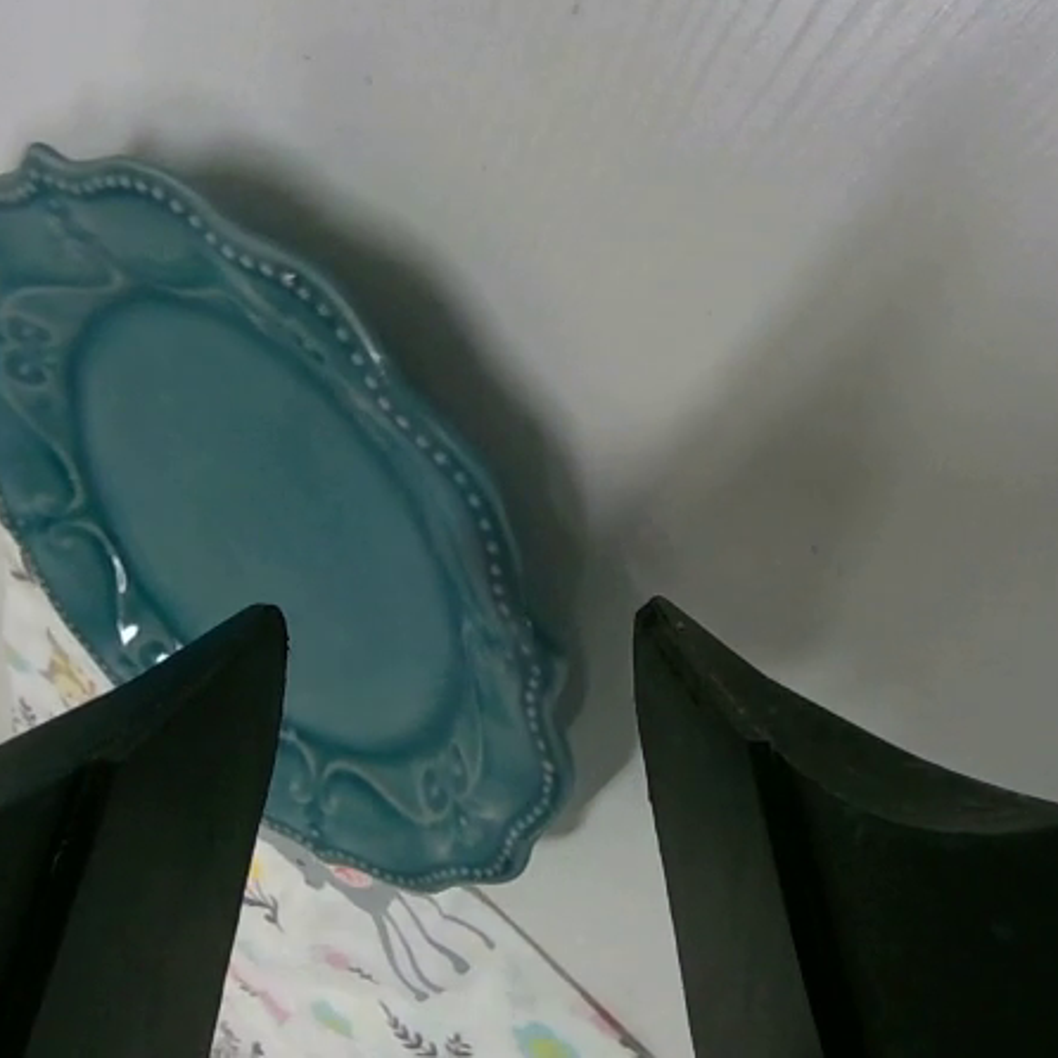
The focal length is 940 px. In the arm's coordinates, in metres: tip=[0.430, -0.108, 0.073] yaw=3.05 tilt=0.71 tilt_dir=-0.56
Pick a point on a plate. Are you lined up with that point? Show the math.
Plate: at (205, 447)
Where the gripper would land if lowered straight down: (599, 498)
Gap right in the picture ≈ -0.105 m
Gap up in the picture ≈ -0.018 m (as if seen from straight overhead; perspective puts the point's pixel above the landing spot)
Picture right, in the arm's axes = (cos(yaw), sin(yaw)) = (cos(3.05), sin(3.05)) = (-0.996, 0.091)
Picture up, in the arm's axes = (-sin(yaw), cos(yaw)) = (-0.091, -0.996)
Move = gap right · picture right + gap up · picture up = -0.105 · (-0.996, 0.091) + (-0.018) · (-0.091, -0.996) = (0.106, 0.008) m
New position = tip + move = (0.430, -0.108) + (0.106, 0.008) = (0.536, -0.100) m
Distance to move = √(0.106² + 0.008²) = 0.106 m
Lined up (within 0.02 m)? 0.106 ≥ 0.02, so no
